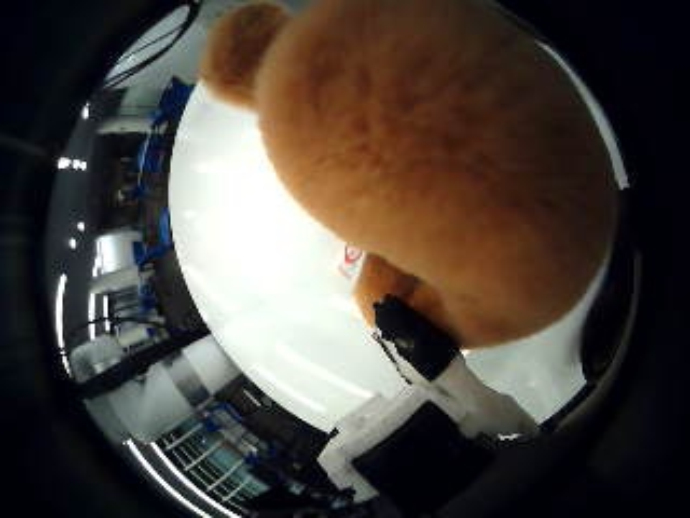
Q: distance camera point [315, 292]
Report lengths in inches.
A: 4.5 inches
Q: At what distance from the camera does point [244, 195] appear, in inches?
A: 5.1 inches
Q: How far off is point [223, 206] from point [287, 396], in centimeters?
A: 24.2 centimeters
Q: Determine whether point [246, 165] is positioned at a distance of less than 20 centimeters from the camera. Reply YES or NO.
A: YES
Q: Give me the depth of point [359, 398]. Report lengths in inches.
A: 4.7 inches
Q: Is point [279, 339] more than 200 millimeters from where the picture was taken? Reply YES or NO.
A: NO
